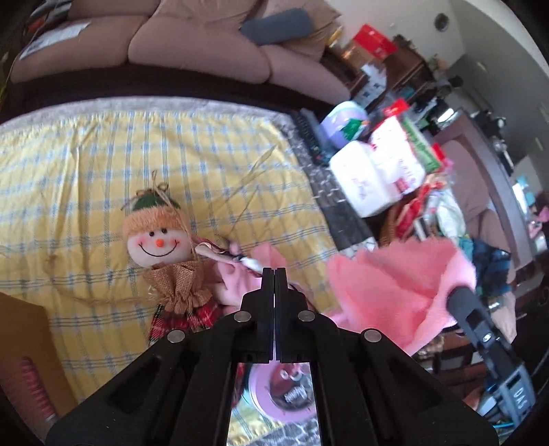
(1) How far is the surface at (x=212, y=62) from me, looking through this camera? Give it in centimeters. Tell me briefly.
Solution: I'd estimate 63.6 cm.
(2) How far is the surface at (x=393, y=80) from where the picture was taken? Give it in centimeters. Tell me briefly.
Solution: 157.2 cm or so.
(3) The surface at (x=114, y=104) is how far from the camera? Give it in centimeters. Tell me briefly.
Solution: 26.9 cm.
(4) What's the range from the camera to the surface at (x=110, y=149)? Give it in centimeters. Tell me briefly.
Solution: 23.3 cm, roughly.
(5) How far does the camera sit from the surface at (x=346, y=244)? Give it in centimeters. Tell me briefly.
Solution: It's roughly 39.6 cm from the lens.
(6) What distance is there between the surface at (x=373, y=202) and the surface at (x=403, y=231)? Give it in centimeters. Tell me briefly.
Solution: 10.5 cm
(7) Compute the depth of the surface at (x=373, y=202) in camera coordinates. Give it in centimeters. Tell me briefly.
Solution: It's roughly 42.0 cm from the lens.
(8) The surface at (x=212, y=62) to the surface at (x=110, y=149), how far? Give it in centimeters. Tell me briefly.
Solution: Roughly 65.4 cm.
